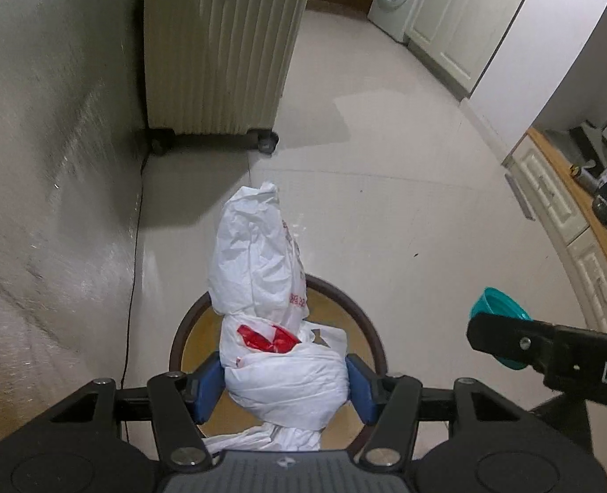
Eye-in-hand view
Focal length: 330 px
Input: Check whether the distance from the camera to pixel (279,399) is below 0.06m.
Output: Nope.
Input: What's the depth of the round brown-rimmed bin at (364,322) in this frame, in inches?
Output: Around 15.6in.
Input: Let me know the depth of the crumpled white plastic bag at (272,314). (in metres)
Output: Around 0.138m.
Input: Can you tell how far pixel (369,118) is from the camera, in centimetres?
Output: Around 121.4cm.
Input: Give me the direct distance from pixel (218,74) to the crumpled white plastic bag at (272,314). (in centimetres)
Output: Around 74.9cm.
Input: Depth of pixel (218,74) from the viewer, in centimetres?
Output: Around 70.6cm.
